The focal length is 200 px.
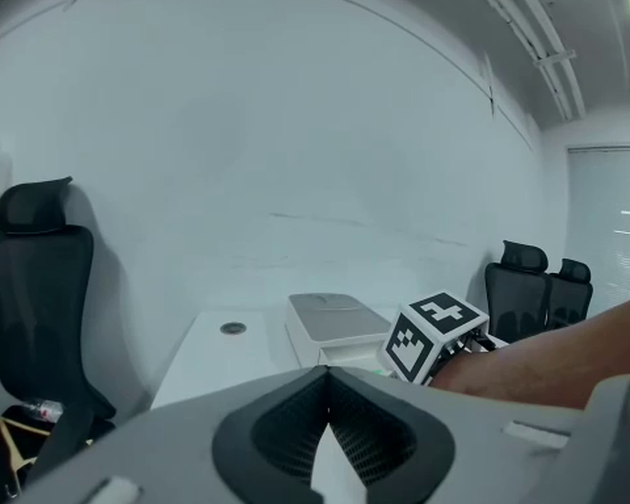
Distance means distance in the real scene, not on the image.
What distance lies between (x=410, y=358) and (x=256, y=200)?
0.567 m

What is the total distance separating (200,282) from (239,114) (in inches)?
20.75

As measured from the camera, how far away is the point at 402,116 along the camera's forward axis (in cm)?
72.0

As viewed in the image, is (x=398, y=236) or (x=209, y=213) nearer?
(x=209, y=213)

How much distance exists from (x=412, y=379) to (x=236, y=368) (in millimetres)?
319

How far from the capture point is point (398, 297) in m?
0.785

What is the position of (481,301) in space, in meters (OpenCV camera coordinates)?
(1.096, 0.307, 1.029)

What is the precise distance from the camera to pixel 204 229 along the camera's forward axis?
0.546 m

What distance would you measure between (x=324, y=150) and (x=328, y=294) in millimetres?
474

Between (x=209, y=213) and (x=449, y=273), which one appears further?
(x=449, y=273)

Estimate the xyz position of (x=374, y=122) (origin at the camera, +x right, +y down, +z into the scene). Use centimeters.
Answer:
(22.1, -50.7, 68.4)

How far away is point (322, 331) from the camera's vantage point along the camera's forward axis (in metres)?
0.342

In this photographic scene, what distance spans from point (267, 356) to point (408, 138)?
93.7 cm

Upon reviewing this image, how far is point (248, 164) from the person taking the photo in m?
0.570

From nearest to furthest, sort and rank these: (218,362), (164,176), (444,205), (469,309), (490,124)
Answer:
(469,309) → (218,362) → (164,176) → (444,205) → (490,124)

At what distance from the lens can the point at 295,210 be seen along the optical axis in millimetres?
626

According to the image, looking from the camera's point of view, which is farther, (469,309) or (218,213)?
(218,213)

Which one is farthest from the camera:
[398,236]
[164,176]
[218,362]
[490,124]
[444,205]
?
[490,124]

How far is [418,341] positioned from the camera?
0.516 ft

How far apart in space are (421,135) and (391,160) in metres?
0.242

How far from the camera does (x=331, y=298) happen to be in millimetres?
538

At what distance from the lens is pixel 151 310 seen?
507 mm

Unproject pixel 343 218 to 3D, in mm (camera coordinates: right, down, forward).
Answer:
(96, -117, 677)
